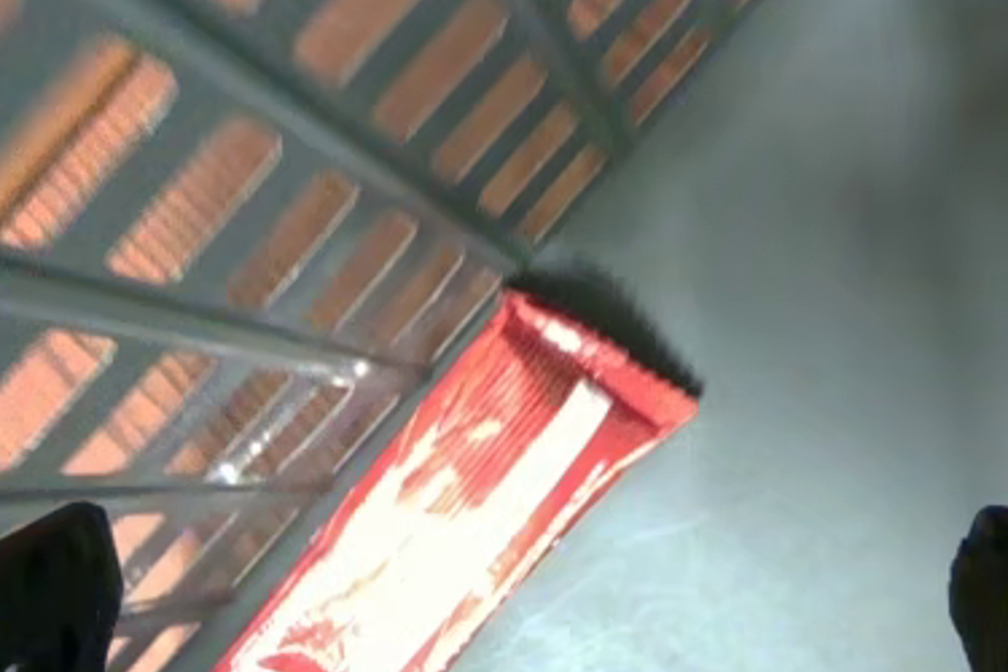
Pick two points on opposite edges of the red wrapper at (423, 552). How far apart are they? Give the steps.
Actual size ≈ 4.4 cm
Opposite edges: (349, 494), (495, 608)
Size in pixels = √((495 − 349)² + (608 − 494)²) = 185 px
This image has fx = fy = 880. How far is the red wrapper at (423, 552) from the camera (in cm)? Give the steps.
Depth = focal length × actual size ÷ size in pixels = 880 × 4.4 ÷ 185 = 20.9 cm
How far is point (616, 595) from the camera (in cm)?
20.5
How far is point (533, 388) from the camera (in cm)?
20.3
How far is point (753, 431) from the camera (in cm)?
20.5
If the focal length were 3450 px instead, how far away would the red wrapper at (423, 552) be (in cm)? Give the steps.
Depth = focal length × actual size ÷ size in pixels = 3450 × 4.4 ÷ 185 = 82.1 cm
